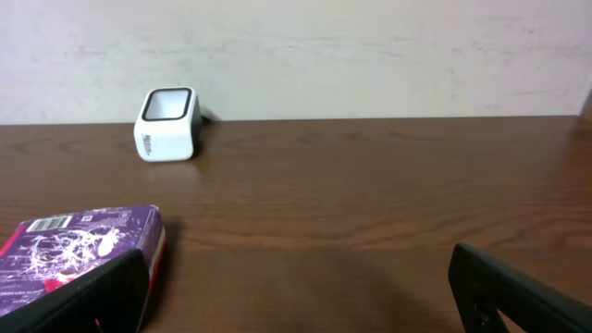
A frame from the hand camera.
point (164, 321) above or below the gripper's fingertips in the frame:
Below
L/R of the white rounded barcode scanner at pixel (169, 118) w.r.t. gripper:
Left
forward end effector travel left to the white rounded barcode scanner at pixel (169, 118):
373 mm
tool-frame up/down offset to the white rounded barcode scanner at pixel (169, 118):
54 mm down
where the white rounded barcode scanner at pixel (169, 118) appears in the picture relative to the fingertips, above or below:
Above
